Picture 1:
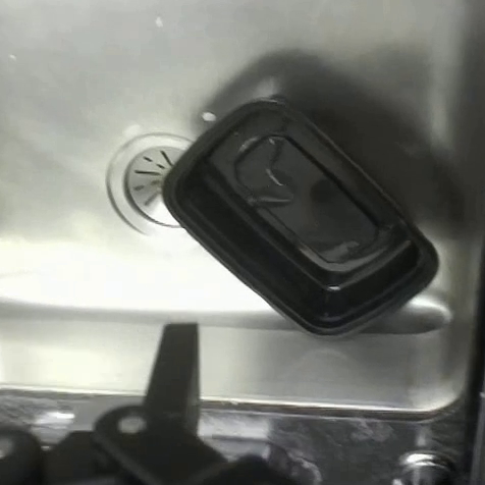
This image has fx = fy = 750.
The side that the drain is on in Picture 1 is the left.
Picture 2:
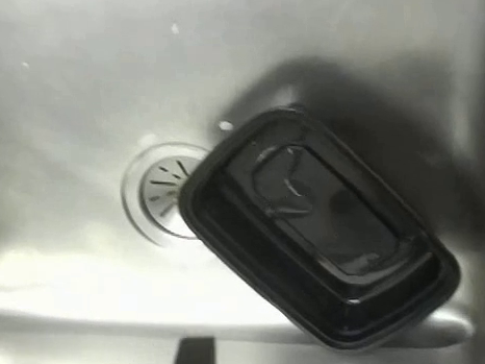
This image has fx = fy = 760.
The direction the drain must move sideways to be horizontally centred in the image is right.
